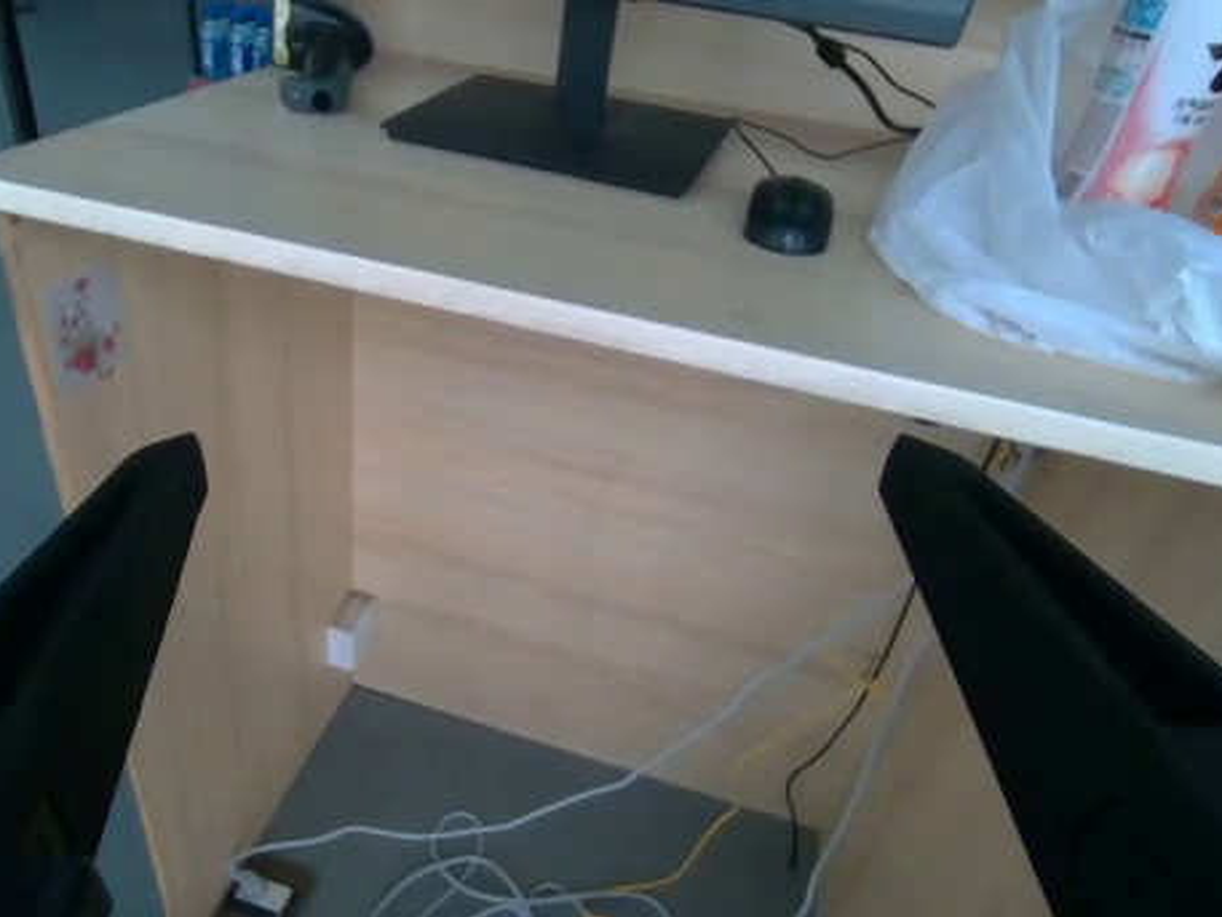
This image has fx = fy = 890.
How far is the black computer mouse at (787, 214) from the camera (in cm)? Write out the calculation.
Real span ≈ 4.9 cm
Edges: (749, 205), (830, 225)
Apparent span = √((830 − 749)² + (225 − 205)²) = 83 px
Distance from the camera = focal length × real span ÷ apparent span = 890 × 4.9 ÷ 83 = 52.5 cm
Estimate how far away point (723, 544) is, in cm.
109.1
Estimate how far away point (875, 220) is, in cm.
55.5
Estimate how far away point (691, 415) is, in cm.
100.1
